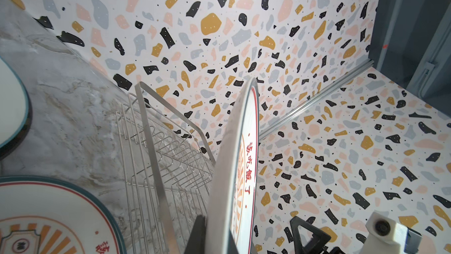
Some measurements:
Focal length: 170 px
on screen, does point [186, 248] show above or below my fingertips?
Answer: Below
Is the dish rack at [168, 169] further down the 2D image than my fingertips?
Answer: No
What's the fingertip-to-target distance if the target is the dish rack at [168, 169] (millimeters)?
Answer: 421 millimeters
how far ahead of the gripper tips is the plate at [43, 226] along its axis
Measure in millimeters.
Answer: 53 millimeters
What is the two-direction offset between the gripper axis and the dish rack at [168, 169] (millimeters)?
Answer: Left 116 millimeters / down 229 millimeters
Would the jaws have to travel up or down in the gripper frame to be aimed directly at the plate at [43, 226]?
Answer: Down
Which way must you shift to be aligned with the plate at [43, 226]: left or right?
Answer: Left
